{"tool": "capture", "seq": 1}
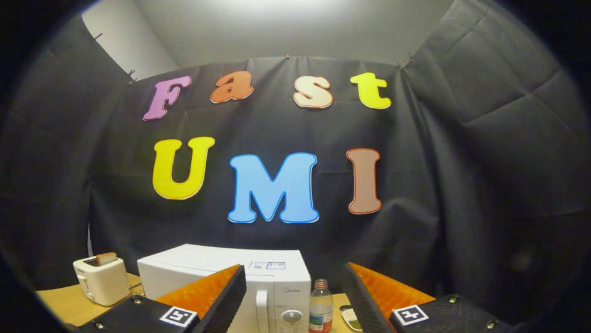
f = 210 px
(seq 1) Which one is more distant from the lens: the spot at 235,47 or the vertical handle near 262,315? The spot at 235,47.
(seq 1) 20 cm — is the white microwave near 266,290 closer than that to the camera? No.
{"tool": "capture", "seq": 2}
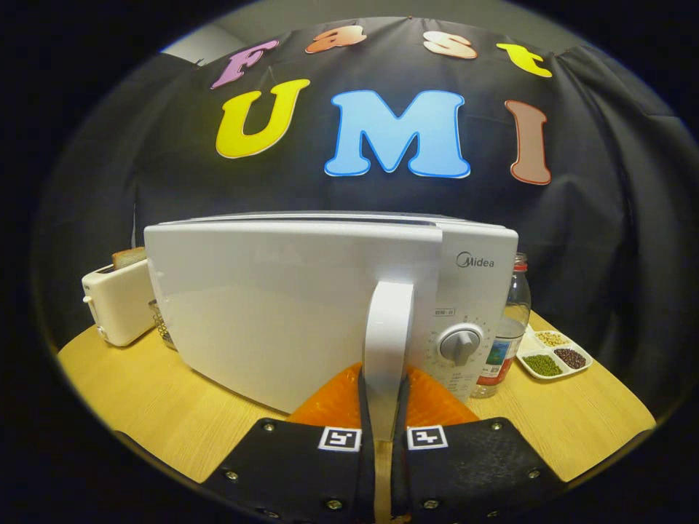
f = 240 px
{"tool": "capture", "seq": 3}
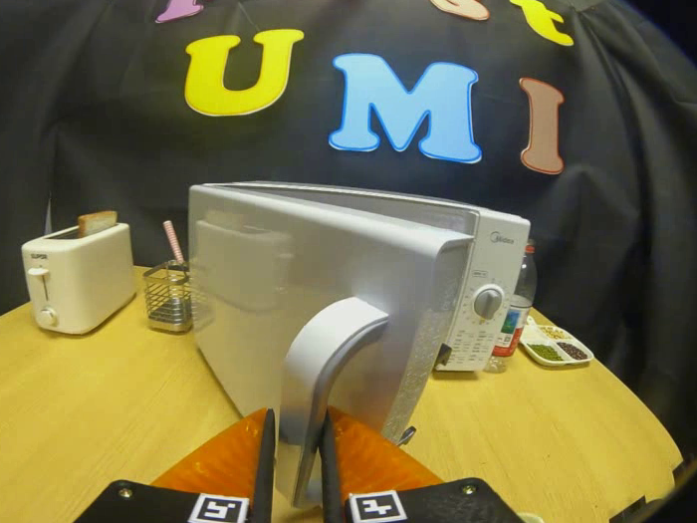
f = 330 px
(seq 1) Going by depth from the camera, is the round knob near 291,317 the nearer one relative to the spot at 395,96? Yes.
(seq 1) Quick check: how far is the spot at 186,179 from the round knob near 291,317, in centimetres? Roughly 71.2 cm.
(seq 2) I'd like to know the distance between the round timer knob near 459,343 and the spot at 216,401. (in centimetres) Roughly 31.0 cm.
